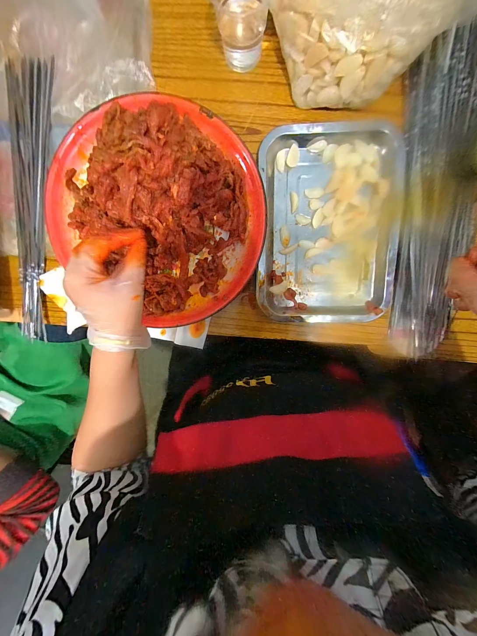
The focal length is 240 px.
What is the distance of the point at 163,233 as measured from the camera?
31.7 centimetres

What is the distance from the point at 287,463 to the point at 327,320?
0.201 metres

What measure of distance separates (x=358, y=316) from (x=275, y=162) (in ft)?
0.799

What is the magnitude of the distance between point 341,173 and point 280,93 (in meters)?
0.134

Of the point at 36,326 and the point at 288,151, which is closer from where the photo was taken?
the point at 288,151

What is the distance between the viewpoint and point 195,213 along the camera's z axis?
323 mm

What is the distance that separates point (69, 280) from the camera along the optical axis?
229 mm

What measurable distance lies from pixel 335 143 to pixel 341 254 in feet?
0.473

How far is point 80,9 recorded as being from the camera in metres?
0.302

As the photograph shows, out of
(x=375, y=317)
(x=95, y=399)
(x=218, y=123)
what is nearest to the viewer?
(x=95, y=399)

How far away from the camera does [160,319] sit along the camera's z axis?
35.5 cm

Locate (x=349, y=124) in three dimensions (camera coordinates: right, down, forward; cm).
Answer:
(14.7, -25.7, 32.1)

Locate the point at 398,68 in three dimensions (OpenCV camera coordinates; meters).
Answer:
(0.182, -0.284, 0.275)

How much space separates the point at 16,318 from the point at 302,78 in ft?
1.743

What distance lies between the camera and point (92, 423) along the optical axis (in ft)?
0.923

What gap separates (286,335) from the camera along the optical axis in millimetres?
376

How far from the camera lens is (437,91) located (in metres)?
0.315

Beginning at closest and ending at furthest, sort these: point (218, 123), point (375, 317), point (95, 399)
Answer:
1. point (95, 399)
2. point (218, 123)
3. point (375, 317)

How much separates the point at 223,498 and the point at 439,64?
0.572 m

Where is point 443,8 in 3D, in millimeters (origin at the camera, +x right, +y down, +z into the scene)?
(191, -289, 226)

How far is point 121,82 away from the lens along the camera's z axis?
0.311 metres

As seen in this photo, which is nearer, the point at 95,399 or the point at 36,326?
the point at 95,399

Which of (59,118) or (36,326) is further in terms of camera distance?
(36,326)
